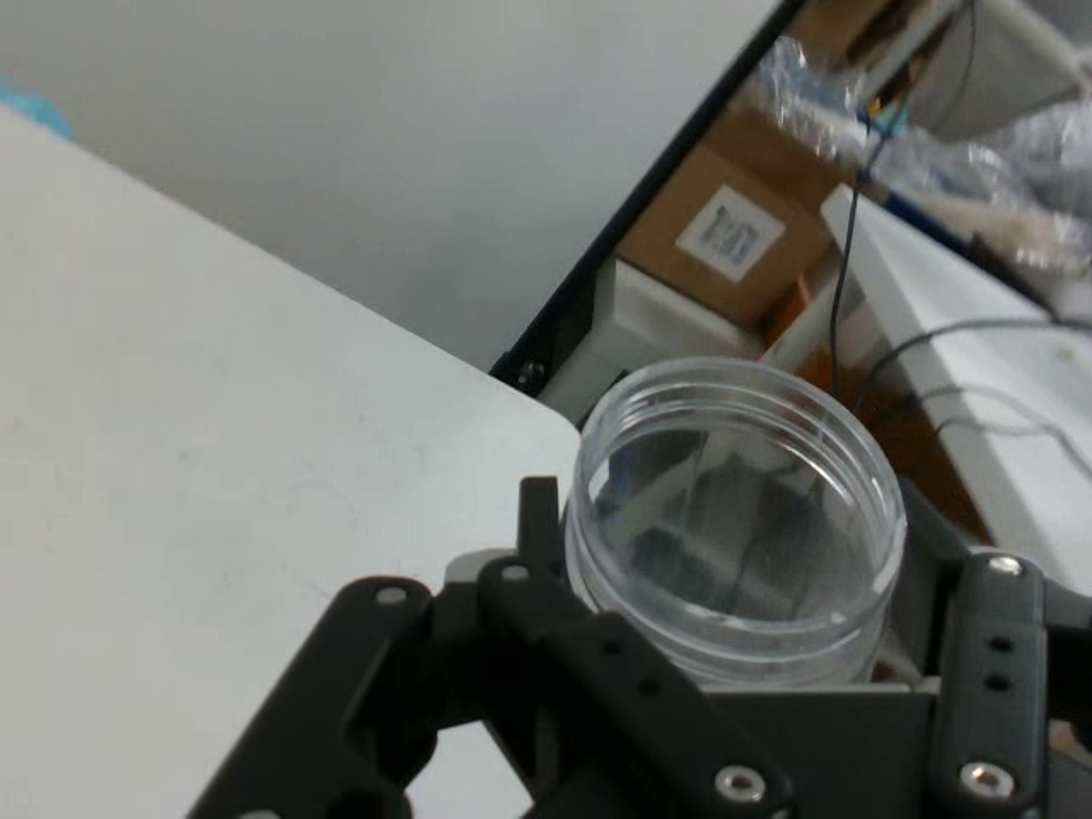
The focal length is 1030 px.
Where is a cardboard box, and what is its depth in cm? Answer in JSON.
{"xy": [734, 229], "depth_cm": 131.0}
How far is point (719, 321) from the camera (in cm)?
137.1
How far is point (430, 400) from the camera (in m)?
0.745
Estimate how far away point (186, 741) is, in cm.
46.9
